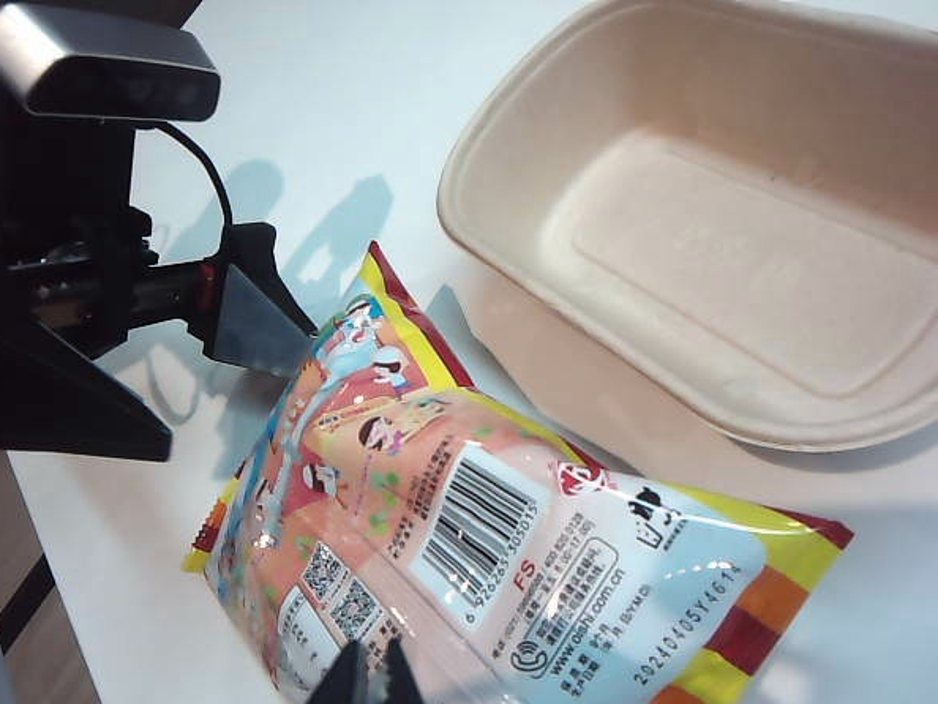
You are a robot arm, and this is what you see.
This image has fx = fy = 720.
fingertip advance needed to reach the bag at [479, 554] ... 2in.
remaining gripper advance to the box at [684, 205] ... 7in.
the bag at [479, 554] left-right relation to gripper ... Right.
